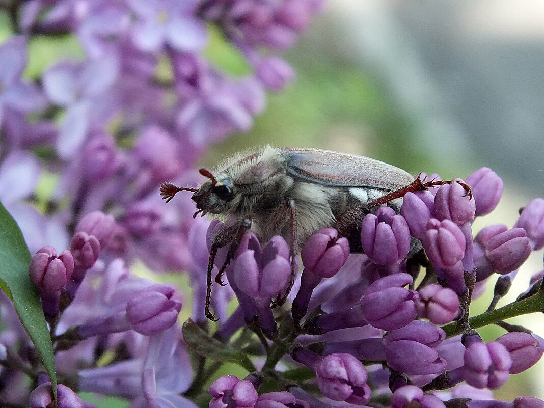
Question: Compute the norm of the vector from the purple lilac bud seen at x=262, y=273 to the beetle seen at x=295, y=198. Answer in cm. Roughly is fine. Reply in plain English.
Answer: Straight-line distance, the purple lilac bud seen at x=262, y=273 to the beetle seen at x=295, y=198: 1 cm.

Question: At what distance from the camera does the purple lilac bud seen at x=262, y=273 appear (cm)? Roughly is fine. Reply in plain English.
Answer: The distance from the camera to the purple lilac bud seen at x=262, y=273 is 11 cm.

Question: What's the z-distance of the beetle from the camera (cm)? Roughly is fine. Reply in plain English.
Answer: Measured from the camera, the beetle is 11 cm away.

